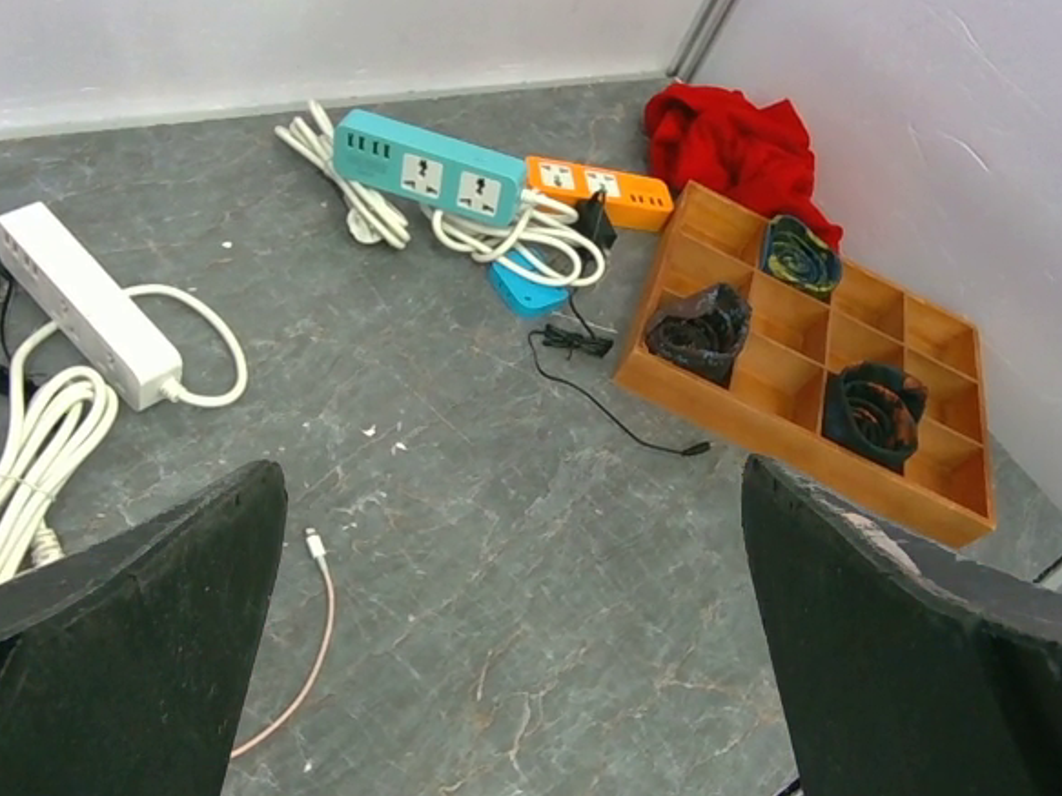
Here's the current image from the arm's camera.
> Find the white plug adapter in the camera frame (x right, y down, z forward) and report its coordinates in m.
(-0.257, -0.022, 0.502)
